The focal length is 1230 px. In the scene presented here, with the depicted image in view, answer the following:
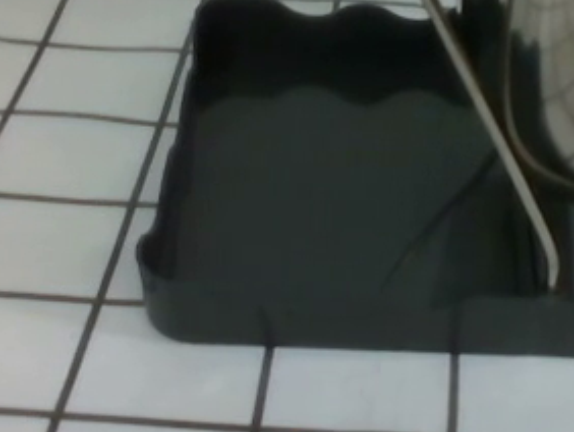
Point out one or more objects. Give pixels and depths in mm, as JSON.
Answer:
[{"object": "rack", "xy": [310, 180], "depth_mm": 383}]

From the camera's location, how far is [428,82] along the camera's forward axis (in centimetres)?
41.8

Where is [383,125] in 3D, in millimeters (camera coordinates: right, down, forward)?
(32, -30, 403)

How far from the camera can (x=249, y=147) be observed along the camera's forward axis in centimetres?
39.5

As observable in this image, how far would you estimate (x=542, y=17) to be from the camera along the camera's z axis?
0.790ft

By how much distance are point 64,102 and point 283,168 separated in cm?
8.0

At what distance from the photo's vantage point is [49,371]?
1.077 feet

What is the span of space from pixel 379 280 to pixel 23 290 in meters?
0.10

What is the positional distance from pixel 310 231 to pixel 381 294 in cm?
3.3

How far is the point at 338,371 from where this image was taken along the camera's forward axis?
32.5 centimetres

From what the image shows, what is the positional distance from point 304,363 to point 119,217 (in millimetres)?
80

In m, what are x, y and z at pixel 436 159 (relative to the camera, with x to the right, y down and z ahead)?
(0.047, -0.018, 0.389)

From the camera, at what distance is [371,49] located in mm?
423

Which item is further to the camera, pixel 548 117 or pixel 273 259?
pixel 273 259

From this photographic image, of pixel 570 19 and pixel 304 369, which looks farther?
pixel 304 369

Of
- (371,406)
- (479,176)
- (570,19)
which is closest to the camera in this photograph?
(570,19)

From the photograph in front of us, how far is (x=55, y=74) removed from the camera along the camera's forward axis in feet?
1.40

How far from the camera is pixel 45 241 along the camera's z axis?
0.37 metres
